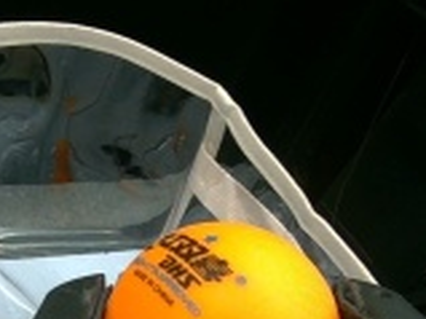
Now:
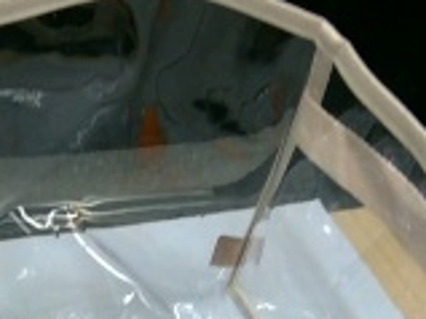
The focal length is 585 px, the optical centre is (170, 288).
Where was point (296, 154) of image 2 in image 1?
[193, 200]
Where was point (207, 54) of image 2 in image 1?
[115, 104]
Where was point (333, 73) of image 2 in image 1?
[226, 132]
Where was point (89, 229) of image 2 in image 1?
out of view
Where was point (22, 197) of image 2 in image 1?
out of view
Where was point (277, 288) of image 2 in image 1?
out of view
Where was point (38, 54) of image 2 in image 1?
out of view
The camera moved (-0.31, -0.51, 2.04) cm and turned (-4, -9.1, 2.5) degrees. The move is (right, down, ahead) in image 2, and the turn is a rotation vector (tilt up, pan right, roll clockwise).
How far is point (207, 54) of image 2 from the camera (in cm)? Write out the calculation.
Match in image 1: (115, 104)
Lens distortion: small
Corrected for the turn = (115, 104) rotated by (4, 9.1, -2.5) degrees = (199, 59)
Shift in x = 199 − 207 = -8 px, too small to triangulate
Depth by eye ≈ 31.2 cm
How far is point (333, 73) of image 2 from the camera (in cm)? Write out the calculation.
Match in image 1: (226, 132)
Lens distortion: small
Corrected for the turn = (226, 132) rotated by (4, 9.1, -2.5) degrees = (316, 78)
Shift in x = 316 − 333 = -17 px
Pixels from centre = 316 − 170 = 146 px
Depth = (focal length × move right − pixels from centre × move ahead) / shift = (585 × (-0.31) − 146 × 2.04) / (-17) = (-181.35 − 297.84) / (-17) = -479.19 / (-17) = 28.2 cm
